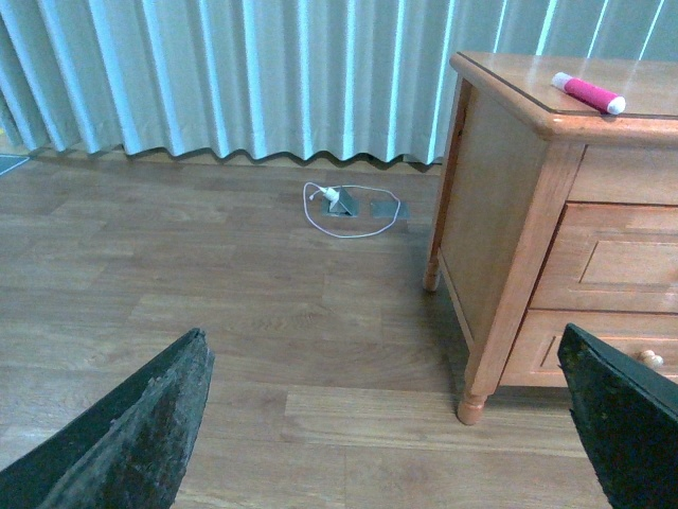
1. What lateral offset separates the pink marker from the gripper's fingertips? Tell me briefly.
It's 23.9cm to the right.
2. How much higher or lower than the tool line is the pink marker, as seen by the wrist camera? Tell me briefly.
Approximately 0.1cm up.
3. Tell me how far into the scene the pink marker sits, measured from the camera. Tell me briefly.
I'd estimate 40.0cm.
